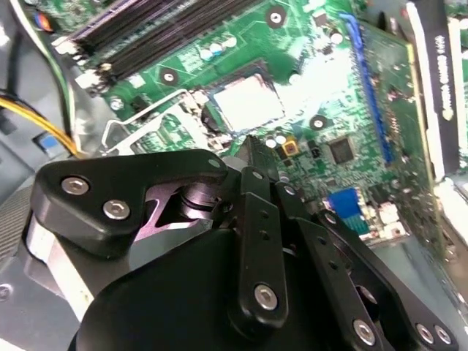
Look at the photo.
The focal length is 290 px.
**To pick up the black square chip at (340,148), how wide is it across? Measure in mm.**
14 mm

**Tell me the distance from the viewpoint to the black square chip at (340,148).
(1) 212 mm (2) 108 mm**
(1)

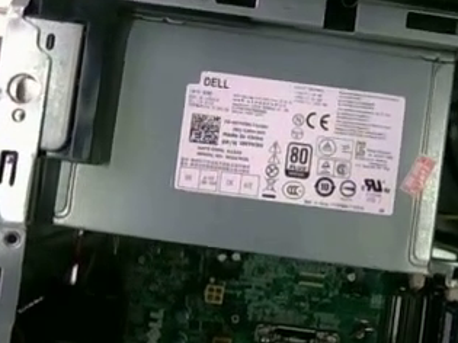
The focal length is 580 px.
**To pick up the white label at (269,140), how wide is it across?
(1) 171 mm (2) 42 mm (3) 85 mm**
(2)

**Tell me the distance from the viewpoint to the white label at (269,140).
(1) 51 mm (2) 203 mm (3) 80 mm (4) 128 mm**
(2)

